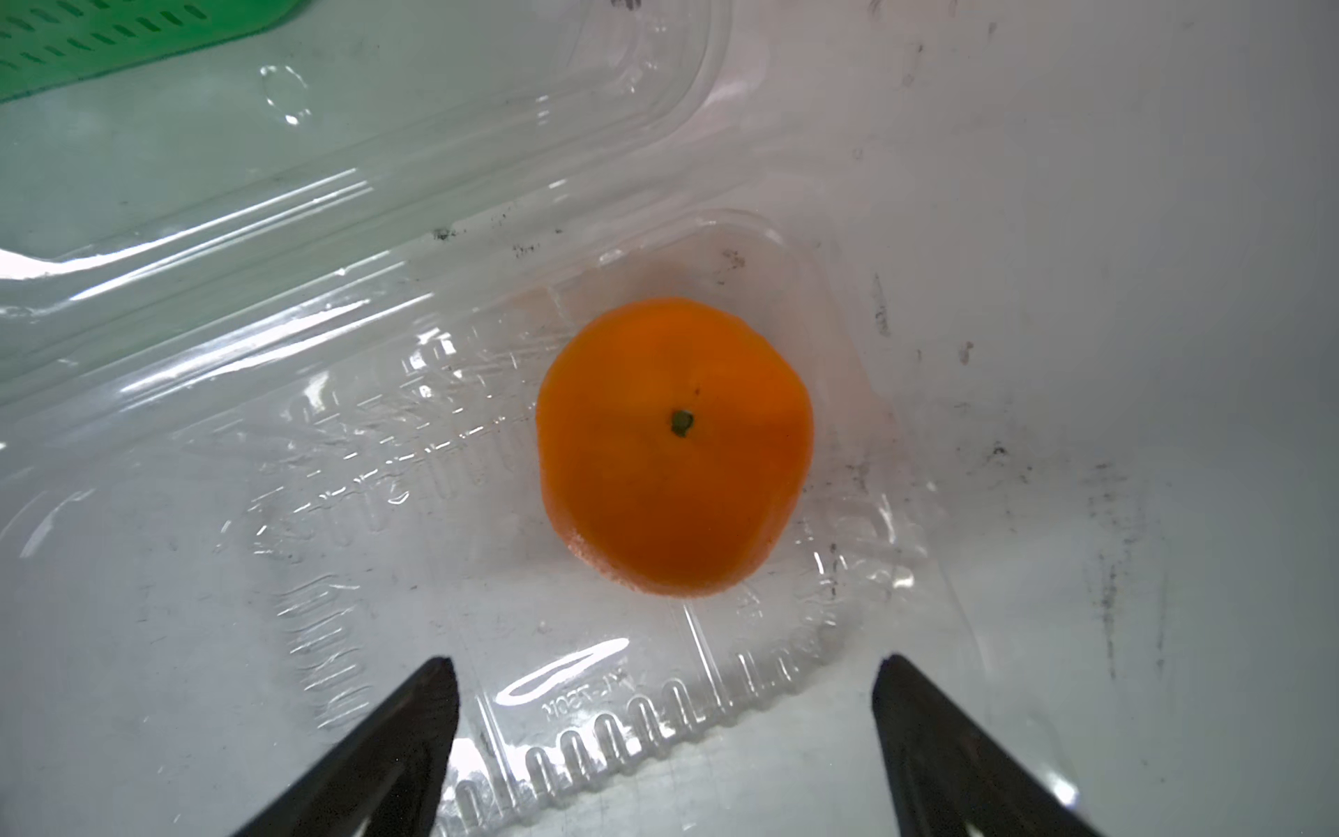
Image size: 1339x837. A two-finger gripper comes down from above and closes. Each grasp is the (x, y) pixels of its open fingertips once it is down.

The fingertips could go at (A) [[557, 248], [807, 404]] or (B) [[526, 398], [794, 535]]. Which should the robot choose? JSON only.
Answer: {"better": "B", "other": "slips"}

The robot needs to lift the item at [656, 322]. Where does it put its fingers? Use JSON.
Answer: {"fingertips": [[570, 323], [776, 571]]}

